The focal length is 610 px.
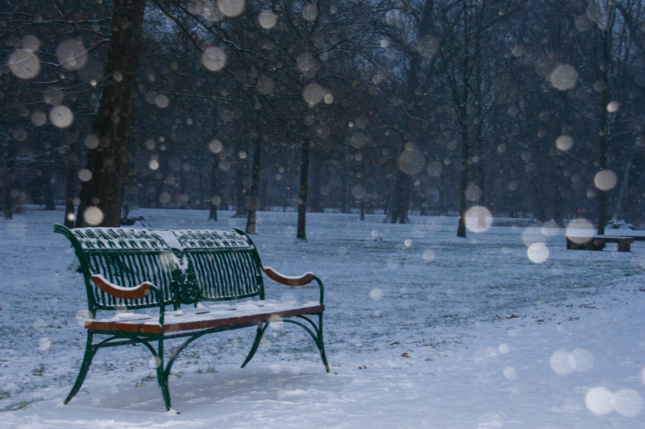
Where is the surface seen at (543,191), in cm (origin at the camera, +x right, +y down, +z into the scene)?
(1667, -170, 4562)

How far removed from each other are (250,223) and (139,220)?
5.30 meters

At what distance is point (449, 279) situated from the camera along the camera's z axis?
12211mm

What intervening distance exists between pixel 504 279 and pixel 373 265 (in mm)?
3390

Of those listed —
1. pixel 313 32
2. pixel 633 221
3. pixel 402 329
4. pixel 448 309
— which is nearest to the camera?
pixel 402 329

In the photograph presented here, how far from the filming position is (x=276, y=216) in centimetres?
5041

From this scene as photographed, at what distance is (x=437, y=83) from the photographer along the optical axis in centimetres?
3544

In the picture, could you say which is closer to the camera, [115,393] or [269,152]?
[115,393]

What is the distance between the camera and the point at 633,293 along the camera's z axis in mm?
9969

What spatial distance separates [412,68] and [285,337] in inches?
1053

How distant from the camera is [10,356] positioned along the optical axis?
5.32 m

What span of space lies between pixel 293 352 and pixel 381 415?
2259 mm

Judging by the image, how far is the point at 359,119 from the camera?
46.4 feet

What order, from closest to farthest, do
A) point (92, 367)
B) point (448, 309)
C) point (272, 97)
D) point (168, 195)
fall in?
point (92, 367), point (448, 309), point (272, 97), point (168, 195)

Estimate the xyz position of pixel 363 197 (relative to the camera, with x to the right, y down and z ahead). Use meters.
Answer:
(3.39, -1.41, 50.38)

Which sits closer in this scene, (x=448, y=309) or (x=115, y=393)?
(x=115, y=393)

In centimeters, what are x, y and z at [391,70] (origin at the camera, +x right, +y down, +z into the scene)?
(370, -775, 3253)

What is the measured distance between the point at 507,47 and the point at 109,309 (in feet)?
95.9

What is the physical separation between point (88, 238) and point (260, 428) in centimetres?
189

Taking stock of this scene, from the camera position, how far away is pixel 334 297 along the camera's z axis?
9.49m

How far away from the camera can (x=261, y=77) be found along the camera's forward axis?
33.6 ft

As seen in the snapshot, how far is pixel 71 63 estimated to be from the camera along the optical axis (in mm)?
9664

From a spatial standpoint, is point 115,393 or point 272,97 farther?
point 272,97
